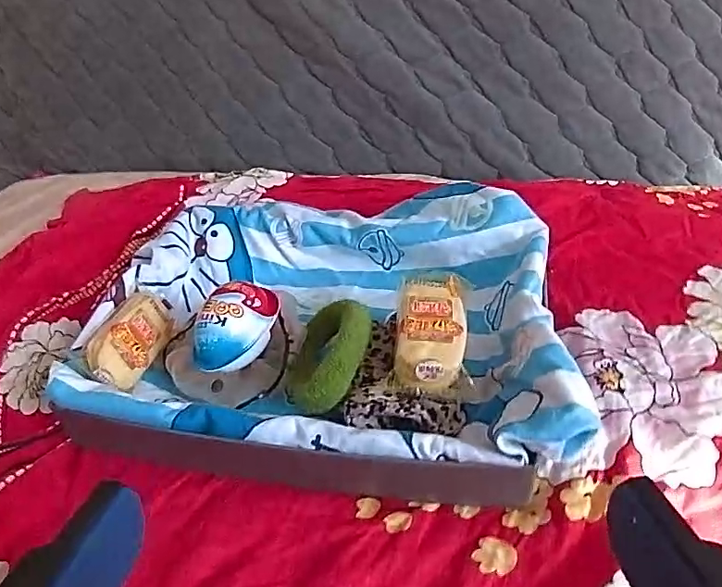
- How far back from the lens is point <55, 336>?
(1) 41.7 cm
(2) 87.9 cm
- 1
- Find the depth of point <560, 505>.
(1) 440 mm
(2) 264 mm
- 2
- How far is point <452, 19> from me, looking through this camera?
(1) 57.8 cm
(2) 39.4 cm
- 1
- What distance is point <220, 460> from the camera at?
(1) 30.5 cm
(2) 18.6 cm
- 1
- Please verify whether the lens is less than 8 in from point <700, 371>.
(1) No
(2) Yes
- 1
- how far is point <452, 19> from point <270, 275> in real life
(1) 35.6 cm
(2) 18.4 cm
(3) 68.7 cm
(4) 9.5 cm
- 1
